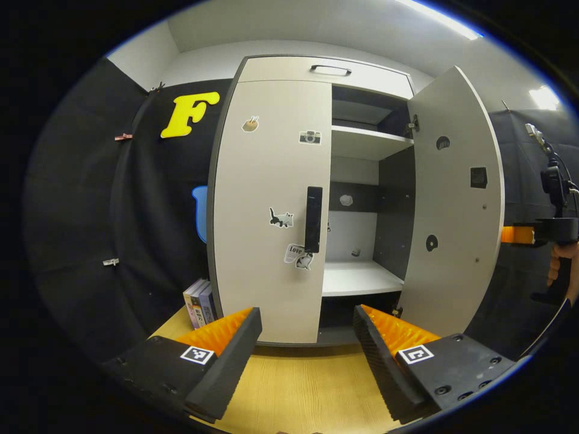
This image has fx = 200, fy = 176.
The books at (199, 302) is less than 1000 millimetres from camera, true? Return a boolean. true
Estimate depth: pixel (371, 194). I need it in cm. 71.2 centimetres
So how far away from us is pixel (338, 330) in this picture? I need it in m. 0.516 metres
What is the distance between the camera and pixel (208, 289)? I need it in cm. 57.9 centimetres
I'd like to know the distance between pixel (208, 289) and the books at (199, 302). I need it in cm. 6.3 centimetres
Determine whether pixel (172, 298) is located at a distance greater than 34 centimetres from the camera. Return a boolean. true
